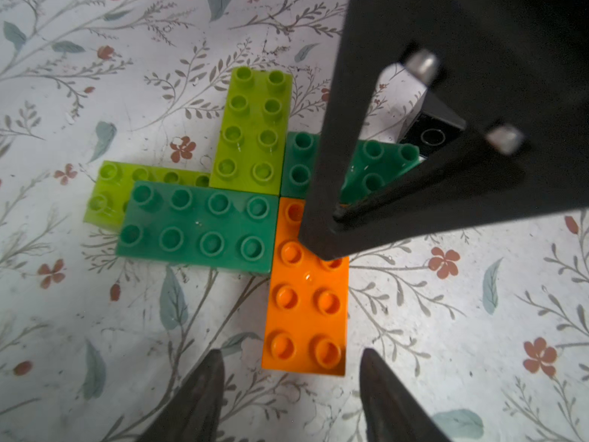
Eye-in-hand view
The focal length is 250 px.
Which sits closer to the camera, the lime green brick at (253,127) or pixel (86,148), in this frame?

the lime green brick at (253,127)

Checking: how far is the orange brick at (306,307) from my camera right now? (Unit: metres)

approx. 0.100 metres

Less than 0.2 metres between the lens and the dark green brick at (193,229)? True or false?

true

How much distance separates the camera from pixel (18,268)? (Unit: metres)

approx. 0.132 metres

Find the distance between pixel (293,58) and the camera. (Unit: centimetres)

approx. 17.4 centimetres

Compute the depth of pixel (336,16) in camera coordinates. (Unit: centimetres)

approx. 18.6 centimetres

